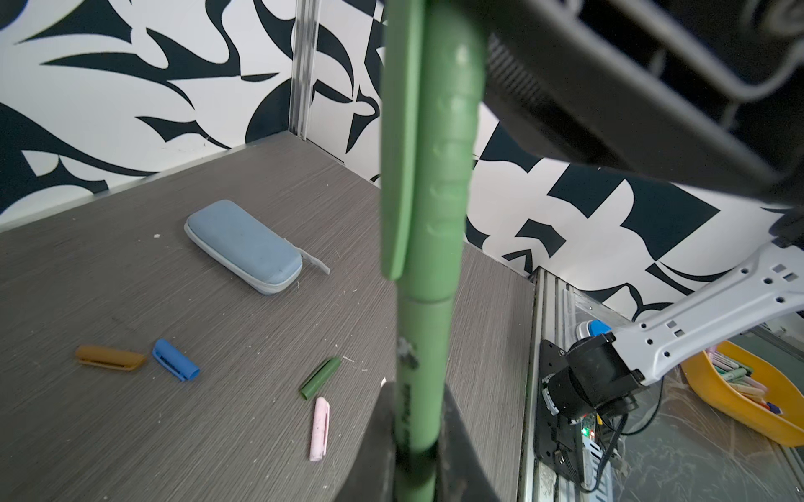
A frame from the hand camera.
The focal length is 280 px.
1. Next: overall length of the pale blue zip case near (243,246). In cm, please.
17.9 centimeters
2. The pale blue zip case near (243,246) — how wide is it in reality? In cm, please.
7.9 centimeters
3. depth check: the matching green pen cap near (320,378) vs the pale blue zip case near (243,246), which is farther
the pale blue zip case
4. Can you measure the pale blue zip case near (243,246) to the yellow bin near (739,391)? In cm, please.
99.9 centimeters
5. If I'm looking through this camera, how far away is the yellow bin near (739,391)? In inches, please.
23.2 inches
